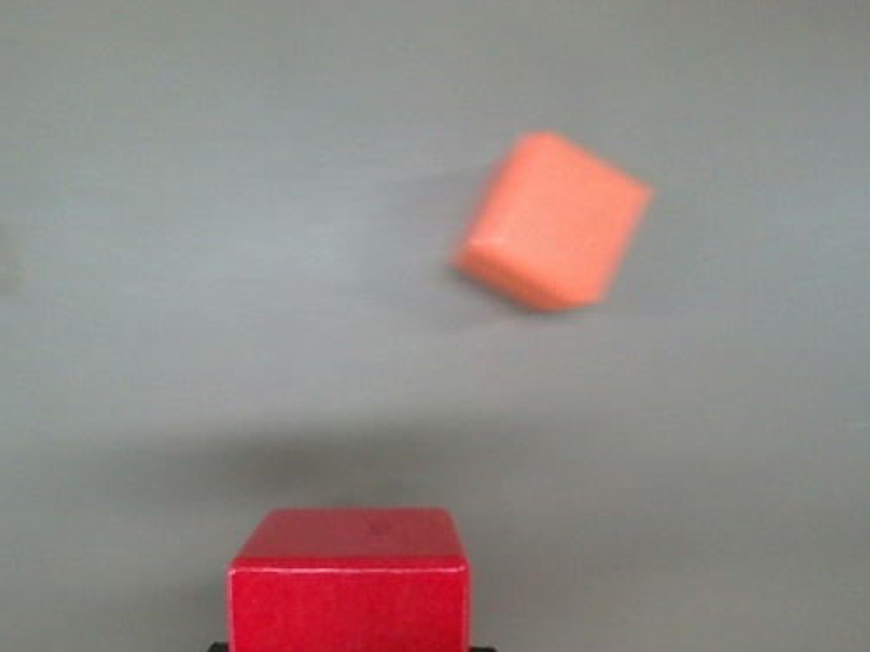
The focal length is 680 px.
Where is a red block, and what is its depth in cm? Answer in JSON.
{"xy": [347, 597], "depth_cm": 14.0}
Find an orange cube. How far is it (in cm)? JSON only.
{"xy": [560, 213], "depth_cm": 25.2}
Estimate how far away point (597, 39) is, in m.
0.290
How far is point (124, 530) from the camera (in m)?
0.292
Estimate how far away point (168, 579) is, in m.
0.298
